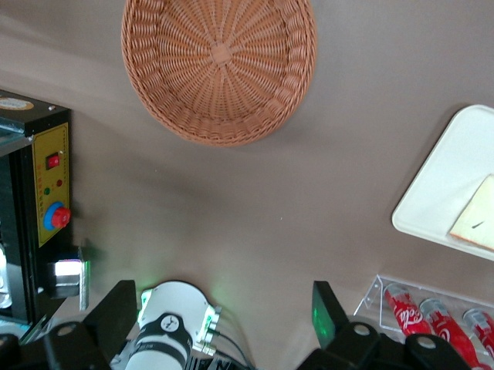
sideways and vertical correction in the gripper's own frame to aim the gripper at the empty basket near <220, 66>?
1.3in left, 7.8in up.
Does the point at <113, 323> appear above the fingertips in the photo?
Nope.
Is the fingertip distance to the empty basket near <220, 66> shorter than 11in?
Nope.
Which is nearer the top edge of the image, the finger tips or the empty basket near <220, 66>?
The empty basket near <220, 66>.
